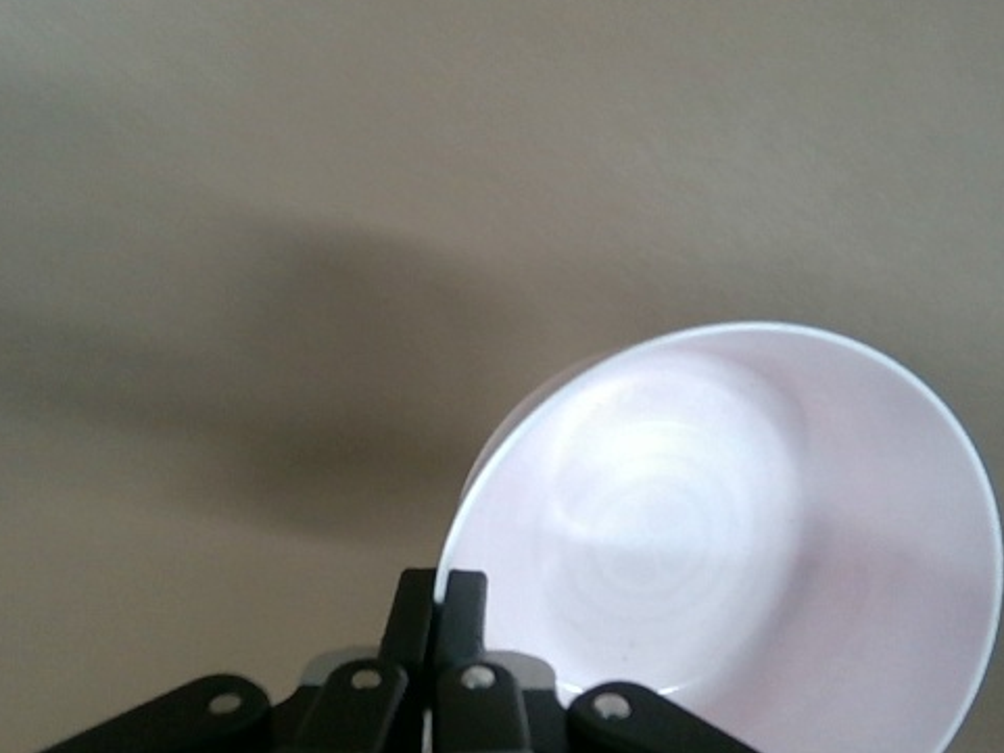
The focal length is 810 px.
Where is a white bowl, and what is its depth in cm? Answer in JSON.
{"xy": [729, 518], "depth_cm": 20.0}
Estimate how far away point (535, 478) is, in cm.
19.4
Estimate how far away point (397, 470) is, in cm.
32.5
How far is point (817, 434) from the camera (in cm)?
18.5
